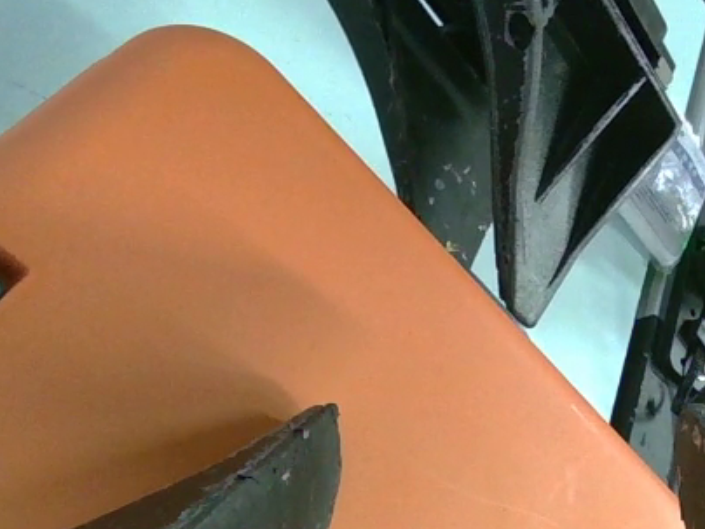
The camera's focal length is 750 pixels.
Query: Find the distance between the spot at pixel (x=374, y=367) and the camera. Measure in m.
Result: Looks like 0.166 m.
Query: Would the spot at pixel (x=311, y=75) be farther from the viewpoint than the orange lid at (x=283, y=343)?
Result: yes
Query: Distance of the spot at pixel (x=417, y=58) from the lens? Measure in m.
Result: About 0.237 m.
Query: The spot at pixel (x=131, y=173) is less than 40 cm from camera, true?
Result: yes
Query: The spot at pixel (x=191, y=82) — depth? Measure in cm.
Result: 16.0 cm, roughly.
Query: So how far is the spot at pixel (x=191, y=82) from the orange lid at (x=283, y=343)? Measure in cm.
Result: roughly 5.4 cm
